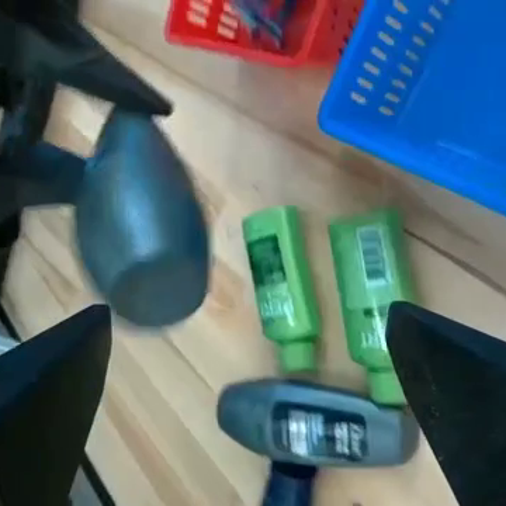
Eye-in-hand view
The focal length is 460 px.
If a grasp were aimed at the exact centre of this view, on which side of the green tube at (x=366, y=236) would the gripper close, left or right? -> left
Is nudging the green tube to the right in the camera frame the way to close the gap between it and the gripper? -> no
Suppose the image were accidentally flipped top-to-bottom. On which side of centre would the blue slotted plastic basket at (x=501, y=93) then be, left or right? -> right
